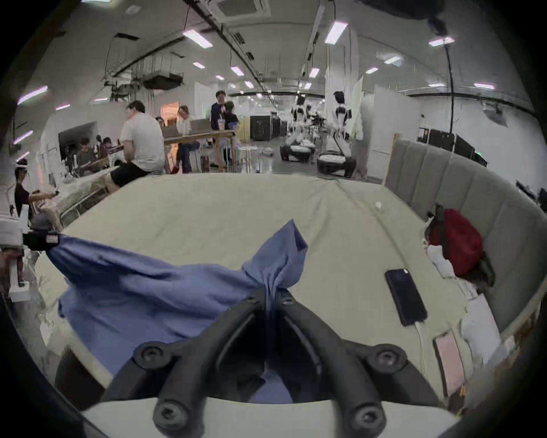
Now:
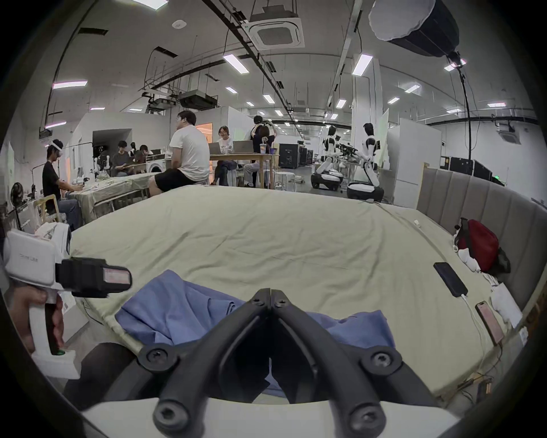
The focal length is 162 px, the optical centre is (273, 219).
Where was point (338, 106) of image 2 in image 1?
[311, 75]
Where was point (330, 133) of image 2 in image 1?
[299, 103]
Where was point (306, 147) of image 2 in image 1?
[280, 118]
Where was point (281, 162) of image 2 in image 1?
[252, 134]
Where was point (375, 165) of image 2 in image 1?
[347, 135]
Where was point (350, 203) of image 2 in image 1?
[301, 182]
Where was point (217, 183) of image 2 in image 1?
[179, 166]
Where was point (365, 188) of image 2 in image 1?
[335, 159]
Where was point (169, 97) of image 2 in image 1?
[133, 82]
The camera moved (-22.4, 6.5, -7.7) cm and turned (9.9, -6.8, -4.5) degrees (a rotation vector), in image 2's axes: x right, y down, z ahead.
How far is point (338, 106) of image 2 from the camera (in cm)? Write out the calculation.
Same point in image 1: (311, 75)
Lens distortion: too large to triangulate
Depth by eye ~ 560.6 cm
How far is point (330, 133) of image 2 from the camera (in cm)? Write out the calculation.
Same point in image 1: (299, 103)
Lens distortion: too large to triangulate
Depth by eye ~ 332.2 cm
